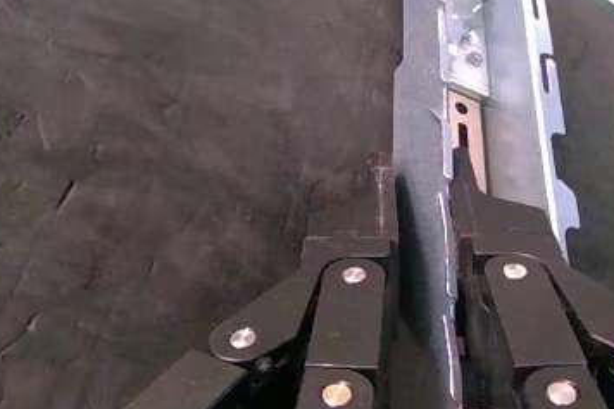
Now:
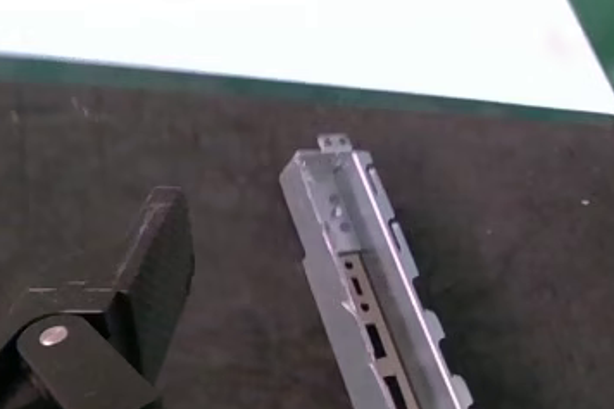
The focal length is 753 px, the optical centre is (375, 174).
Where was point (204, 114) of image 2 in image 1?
out of view
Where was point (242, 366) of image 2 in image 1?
[241, 185]
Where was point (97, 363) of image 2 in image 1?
on the gripper
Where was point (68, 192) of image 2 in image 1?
out of view
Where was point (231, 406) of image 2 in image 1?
[201, 233]
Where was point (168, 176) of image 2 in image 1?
out of view
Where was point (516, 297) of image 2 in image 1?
out of view
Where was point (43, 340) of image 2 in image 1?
on the gripper
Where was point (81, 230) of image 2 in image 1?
out of view
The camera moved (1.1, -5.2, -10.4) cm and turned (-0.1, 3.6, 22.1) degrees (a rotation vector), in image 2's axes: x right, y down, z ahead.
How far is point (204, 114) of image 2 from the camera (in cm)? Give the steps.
Match in image 1: out of view, so can't triangulate
Estimated depth ≈ 30.9 cm
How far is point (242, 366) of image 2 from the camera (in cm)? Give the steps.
Match in image 1: (241, 185)
Lens distortion: small
Without the rotation = (241, 185) rotated by (0.1, -3.6, -22.1) degrees = (207, 243)
Shift in y = 243 - 366 = -123 px
Pixels from centre = 243 - 174 = 69 px
Depth = (focal length * move down - pixels from centre * move ahead) / shift = (753 * (-5.2) - 69 * (-10.4)) / (-123) = (-3915.6 - (-717.6)) / (-123) = -3198 / (-123) = 26.0 cm
